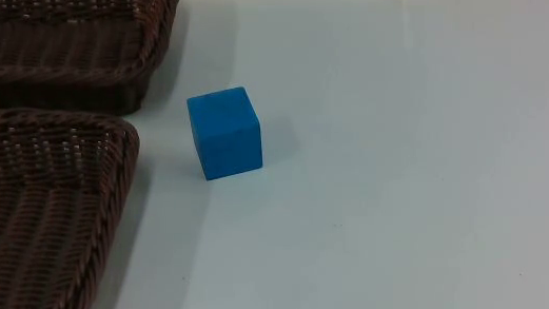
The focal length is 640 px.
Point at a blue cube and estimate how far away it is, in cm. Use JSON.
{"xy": [223, 133], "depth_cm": 49.1}
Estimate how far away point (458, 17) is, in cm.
65.7
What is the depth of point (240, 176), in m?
0.526
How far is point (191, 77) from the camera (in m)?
0.611
